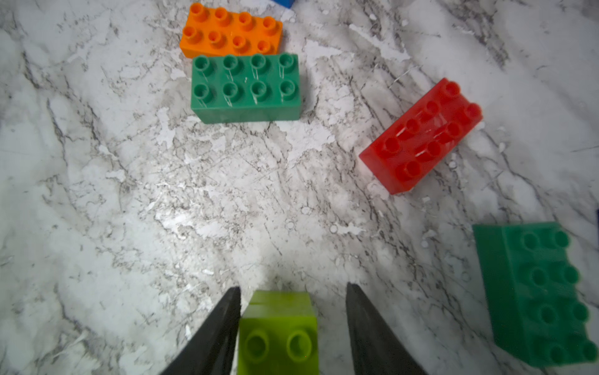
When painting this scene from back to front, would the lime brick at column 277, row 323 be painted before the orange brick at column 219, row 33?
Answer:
No
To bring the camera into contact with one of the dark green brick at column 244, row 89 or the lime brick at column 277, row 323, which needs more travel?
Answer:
The dark green brick
